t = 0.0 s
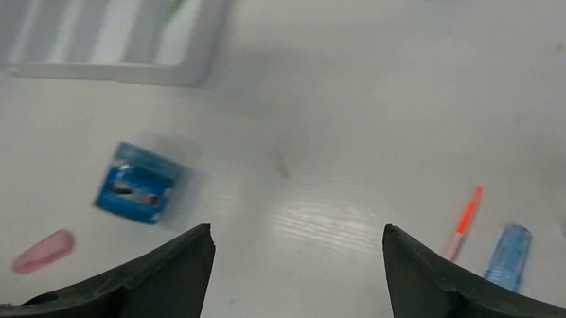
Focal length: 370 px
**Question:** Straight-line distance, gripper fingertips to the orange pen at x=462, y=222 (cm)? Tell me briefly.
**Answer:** Looks like 21.5 centimetres.

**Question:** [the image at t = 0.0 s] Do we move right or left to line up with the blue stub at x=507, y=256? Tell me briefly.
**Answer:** Right, judging by the image.

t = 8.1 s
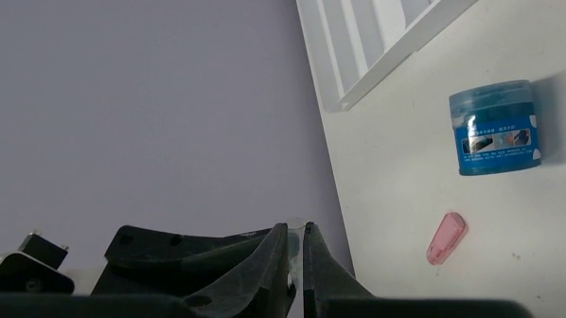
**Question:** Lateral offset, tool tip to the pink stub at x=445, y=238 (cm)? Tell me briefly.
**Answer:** Something like 16.2 centimetres right.

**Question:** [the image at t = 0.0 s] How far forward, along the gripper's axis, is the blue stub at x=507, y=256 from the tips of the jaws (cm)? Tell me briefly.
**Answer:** About 6.6 centimetres, forward only.

